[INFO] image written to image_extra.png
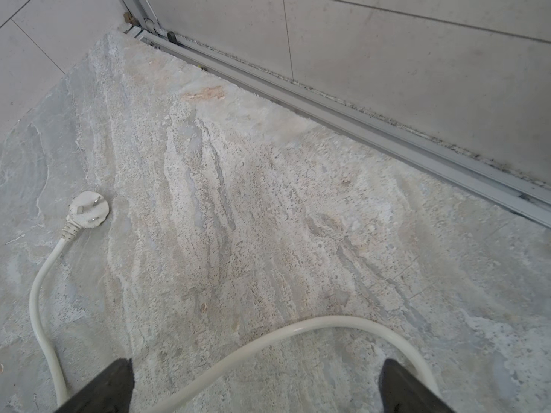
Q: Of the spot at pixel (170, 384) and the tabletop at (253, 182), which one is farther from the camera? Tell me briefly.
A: The tabletop at (253, 182), it's more distant.
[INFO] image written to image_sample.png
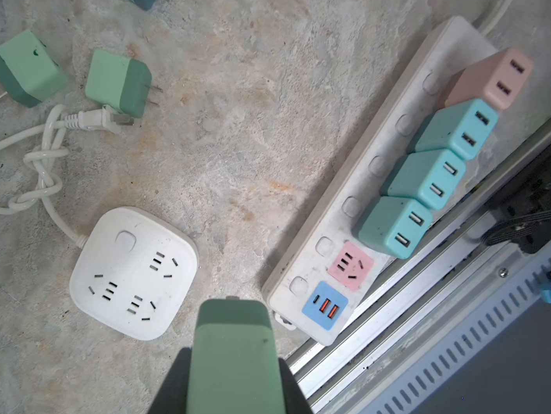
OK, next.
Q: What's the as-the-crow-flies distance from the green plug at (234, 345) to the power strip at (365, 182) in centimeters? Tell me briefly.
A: 22.1 cm or so.
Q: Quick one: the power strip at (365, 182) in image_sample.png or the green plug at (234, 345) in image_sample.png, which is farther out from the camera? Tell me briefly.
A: The power strip is more distant.
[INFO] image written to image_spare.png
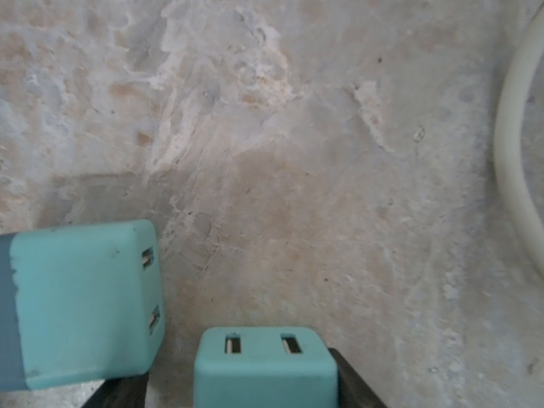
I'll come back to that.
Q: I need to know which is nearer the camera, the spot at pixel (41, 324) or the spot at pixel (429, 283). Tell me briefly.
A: Going with the spot at pixel (41, 324).
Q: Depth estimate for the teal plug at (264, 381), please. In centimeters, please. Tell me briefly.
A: It's roughly 7.3 cm from the lens.
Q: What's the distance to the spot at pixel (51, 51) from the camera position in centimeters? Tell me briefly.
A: Roughly 8.4 cm.
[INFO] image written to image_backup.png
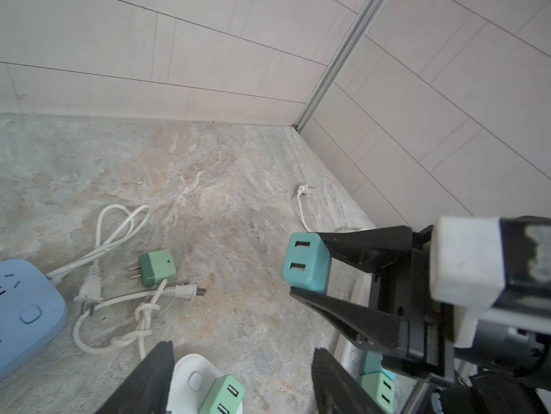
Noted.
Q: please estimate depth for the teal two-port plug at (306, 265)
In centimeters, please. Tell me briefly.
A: About 18.4 cm from the camera.
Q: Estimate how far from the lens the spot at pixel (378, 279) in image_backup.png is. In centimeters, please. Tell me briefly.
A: Approximately 21.9 cm.
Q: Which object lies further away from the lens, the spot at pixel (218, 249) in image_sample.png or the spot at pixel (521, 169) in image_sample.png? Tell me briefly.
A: The spot at pixel (521, 169) in image_sample.png.
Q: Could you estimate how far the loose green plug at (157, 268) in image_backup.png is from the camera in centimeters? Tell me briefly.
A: It's roughly 30.7 cm from the lens.
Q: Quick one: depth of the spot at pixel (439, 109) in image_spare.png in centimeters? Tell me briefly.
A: I'd estimate 10.5 cm.
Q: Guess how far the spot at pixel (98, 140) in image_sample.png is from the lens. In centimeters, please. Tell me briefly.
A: Looks like 22.4 cm.
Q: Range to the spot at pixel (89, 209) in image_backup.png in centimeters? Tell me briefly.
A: Looks like 33.1 cm.
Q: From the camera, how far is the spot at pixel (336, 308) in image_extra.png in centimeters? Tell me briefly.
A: Close to 16.8 cm.
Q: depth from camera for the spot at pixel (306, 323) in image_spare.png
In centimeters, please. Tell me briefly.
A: Approximately 10.0 cm.
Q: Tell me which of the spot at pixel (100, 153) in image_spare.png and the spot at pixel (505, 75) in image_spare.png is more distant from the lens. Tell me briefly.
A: The spot at pixel (505, 75) in image_spare.png is farther.
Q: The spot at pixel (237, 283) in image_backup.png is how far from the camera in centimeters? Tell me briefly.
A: The depth is 38.9 cm.
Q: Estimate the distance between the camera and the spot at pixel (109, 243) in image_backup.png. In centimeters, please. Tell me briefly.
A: 29.8 cm, roughly.
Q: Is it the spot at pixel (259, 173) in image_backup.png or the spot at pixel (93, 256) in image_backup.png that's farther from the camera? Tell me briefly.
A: Probably the spot at pixel (259, 173) in image_backup.png.
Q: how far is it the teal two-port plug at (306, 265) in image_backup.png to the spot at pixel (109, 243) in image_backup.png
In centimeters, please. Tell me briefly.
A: It comes to 28.4 cm.
